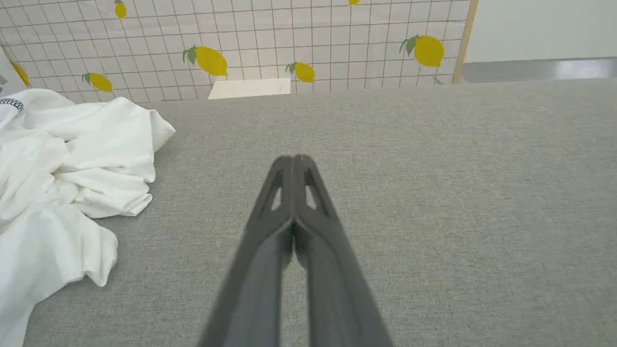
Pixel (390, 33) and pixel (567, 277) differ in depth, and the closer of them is pixel (567, 277).
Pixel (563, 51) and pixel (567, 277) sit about 118.1 cm from each other.
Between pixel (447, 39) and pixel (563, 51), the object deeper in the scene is pixel (563, 51).
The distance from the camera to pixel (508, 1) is 98.9 cm.
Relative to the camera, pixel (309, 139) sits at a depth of 35.0 cm.
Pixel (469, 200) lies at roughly 28.1 cm from the camera.
